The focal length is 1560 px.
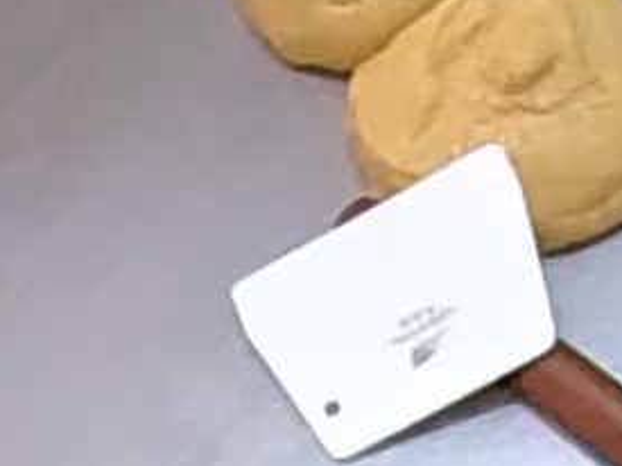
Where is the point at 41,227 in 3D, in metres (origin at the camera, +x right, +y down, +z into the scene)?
(-0.117, -0.003, 0.717)

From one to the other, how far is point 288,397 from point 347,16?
182 mm

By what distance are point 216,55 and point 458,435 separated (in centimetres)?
22.3

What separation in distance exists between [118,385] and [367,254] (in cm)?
11.9

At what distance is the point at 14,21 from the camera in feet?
2.544

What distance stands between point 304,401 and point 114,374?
3.32 inches

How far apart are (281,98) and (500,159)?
123 mm

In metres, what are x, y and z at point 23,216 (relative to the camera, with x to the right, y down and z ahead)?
(-0.125, -0.008, 0.722)

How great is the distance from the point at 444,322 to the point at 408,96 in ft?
0.353

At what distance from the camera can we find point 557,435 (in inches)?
24.61

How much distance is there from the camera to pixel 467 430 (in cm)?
63.7

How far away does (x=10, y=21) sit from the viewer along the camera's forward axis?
775mm

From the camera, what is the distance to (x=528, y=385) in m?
0.628

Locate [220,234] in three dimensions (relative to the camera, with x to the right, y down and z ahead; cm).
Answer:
(-3.8, 0.0, 69.5)

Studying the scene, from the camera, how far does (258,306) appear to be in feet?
2.220

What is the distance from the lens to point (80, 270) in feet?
2.316

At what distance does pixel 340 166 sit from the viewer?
692 millimetres

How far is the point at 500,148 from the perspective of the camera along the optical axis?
2.127 feet
